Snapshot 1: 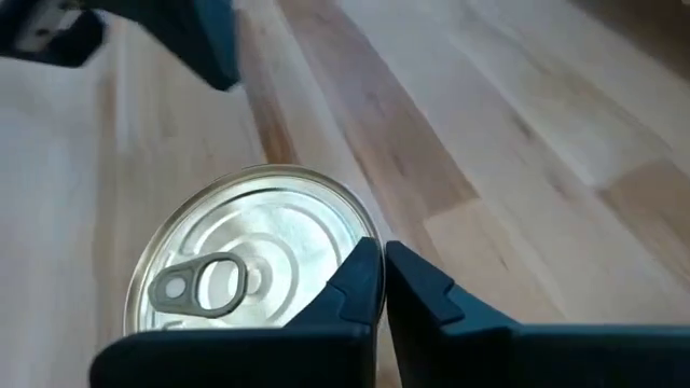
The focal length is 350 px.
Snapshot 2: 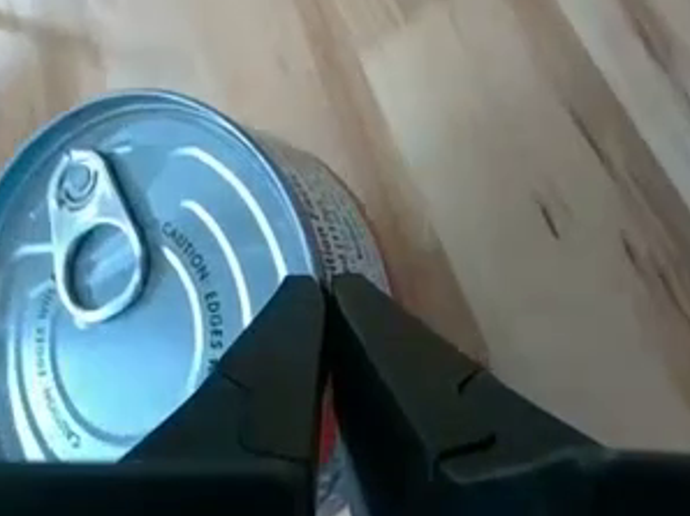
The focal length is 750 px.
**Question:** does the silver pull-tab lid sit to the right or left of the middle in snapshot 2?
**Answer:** left

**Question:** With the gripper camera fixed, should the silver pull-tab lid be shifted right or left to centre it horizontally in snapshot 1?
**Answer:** right

